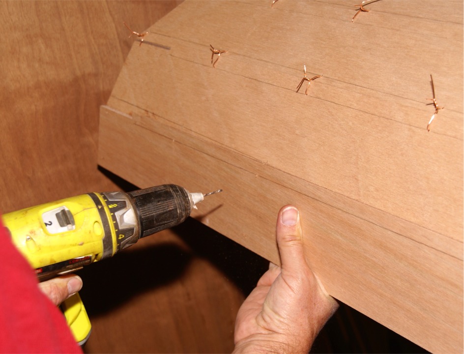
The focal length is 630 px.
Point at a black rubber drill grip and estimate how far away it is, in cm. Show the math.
Location: (160, 207)
Opposite edges: (137, 214), (189, 199)
Apparent span = √((189 − 137)² + (214 − 199)²) = 54 px
Physical span ≈ 5.2 cm
Distance from the camera = focal length × physical span ÷ apparent span = 630 × 5.2 ÷ 54 = 60.7 cm
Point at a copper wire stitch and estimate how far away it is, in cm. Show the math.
Location: (433, 103)
Opposite edges: (429, 131), (431, 73)
Apparent span = √((431 − 429)² + (131 − 73)²) = 58 px
Physical span ≈ 4.8 cm
Distance from the camera = focal length × physical span ÷ apparent span = 630 × 4.8 ÷ 58 = 52.1 cm
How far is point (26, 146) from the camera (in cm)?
72.7
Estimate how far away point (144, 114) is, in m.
0.718
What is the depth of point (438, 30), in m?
0.560
